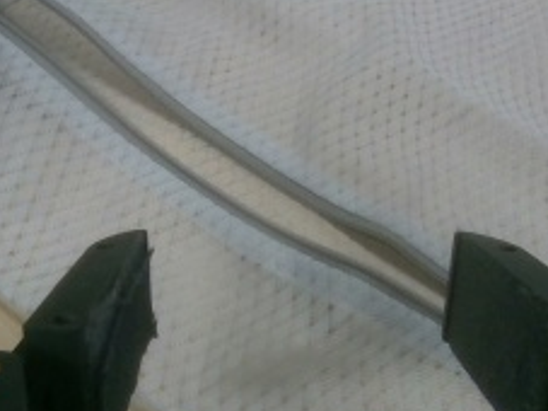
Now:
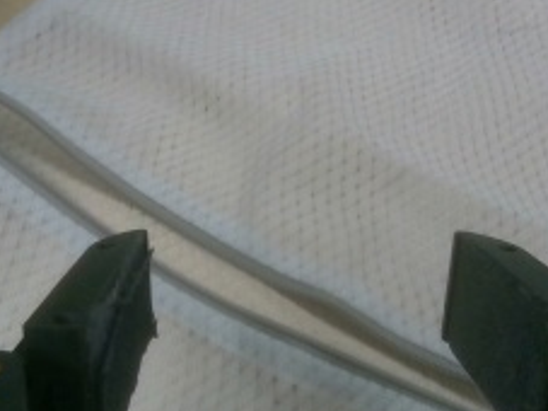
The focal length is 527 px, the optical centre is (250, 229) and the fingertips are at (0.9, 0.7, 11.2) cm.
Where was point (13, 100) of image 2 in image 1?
[65, 8]
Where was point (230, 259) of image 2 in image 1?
[284, 188]
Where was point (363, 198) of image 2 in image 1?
[423, 135]
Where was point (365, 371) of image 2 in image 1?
[422, 307]
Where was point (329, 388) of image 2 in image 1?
[385, 320]
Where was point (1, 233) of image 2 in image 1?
[51, 145]
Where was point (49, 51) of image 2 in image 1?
out of view
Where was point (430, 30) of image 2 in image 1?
out of view
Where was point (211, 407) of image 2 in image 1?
[263, 331]
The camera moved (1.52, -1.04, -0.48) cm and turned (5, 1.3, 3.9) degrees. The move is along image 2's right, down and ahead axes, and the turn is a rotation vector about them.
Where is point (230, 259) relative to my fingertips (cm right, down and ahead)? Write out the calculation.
Same point in image 1: (284, 188)
Lens distortion: small
Corrected for the turn = (284, 188) rotated by (-5, -1.3, -3.9) degrees = (271, 232)
Shift in x = 271 - 230 = 41 px
Pixels from centre = 271 - 250 = 21 px
Depth = (focal length * move right - pixels from centre * move ahead) / shift = (527 * 1.52 - 21 * (-0.48)) / 41 = (801.04 - (-10.08)) / 41 = 811.12 / 41 = 19.8 cm
Right of the camera = (x - centre x) * depth / focal length = (230 - 250) * 19.8 / 527 = -0.8 cm
Down from the camera = (y - centre y) * depth / focal length = (259 - 229) * 19.8 / 527 = 1.1 cm
From the fingertips = (right, down, depth) - fingertips = (-0.8, 1.1, 19.8) - (0.9, 0.7, 11.2) = (-1.7, 0.4, 8.6) cm
Between the fingers? no
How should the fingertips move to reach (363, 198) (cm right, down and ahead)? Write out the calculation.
Same point in image 1: (423, 135)
Lens distortion: small
Corrected for the turn = (423, 135) rotated by (-5, -1.3, -3.9) degrees = (403, 171)
Shift in x = 403 - 363 = 40 px
Pixels from centre = 403 - 250 = 153 px
Depth = (focal length * move right - pixels from centre * move ahead) / shift = (527 * 1.52 - 153 * (-0.48)) / 40 = (801.04 - (-73.44)) / 40 = 874.48 / 40 = 21.9 cm
Right of the camera = (x - centre x) * depth / focal length = (363 - 250) * 21.9 / 527 = 4.7 cm
Down from the camera = (y - centre y) * depth / focal length = (198 - 229) * 21.9 / 527 = -1.3 cm
From the fingertips = (right, down, depth) - fingertips = (4.7, -1.3, 21.9) - (0.9, 0.7, 11.2) = (3.8, -2.0, 10.7) cm
Between the fingers? no
